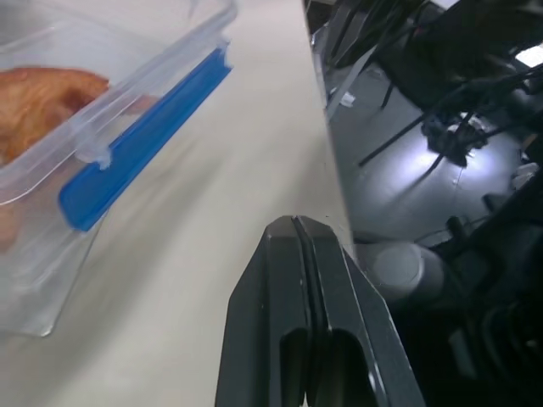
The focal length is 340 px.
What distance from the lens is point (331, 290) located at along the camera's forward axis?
64 millimetres

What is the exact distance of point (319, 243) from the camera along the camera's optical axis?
7.5 cm

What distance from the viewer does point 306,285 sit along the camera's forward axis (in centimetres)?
6.5

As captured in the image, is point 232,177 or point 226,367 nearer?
point 226,367

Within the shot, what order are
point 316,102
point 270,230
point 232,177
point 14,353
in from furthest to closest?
1. point 316,102
2. point 232,177
3. point 14,353
4. point 270,230

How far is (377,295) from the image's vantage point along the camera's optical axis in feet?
0.216

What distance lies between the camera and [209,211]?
0.763 ft

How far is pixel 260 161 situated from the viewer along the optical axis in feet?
0.915

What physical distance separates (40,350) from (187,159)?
0.489 feet

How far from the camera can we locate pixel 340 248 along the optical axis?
0.074 m

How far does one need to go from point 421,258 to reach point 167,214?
0.352 metres

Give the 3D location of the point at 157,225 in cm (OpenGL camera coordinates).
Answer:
(-7.2, -1.3, -21.2)

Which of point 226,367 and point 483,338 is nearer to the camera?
point 226,367

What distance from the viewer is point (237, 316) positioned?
6.3cm

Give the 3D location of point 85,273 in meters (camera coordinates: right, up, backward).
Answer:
(-0.101, -0.037, -0.180)

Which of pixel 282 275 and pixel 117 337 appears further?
pixel 117 337

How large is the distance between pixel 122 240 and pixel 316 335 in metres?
0.168

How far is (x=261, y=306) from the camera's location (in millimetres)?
62

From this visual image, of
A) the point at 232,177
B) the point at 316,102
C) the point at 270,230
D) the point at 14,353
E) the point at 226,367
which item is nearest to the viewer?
the point at 226,367

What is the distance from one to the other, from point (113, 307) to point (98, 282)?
1.6 cm

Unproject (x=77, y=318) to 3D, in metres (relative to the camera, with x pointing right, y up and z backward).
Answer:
(-0.098, -0.057, -0.167)

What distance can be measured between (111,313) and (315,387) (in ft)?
0.474
